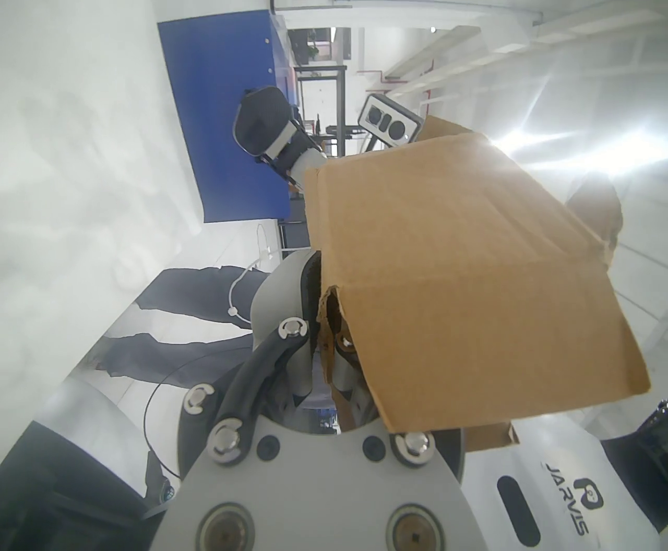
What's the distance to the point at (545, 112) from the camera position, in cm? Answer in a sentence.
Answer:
From where the picture was taken, the point at (545, 112) is about 399.9cm away.
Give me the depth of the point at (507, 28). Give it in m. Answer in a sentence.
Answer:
The point at (507, 28) is at a depth of 3.730m.
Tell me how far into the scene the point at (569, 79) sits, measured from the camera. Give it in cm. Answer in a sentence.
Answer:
In this image, the depth of the point at (569, 79) is roughly 349.4cm.
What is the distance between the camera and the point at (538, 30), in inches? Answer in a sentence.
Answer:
In this image, the depth of the point at (538, 30) is roughly 139.4in.
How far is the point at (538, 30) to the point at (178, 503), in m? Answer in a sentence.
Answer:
The direct distance between the point at (538, 30) and the point at (178, 503) works out to 6.402m.
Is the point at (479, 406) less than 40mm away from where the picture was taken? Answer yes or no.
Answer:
no
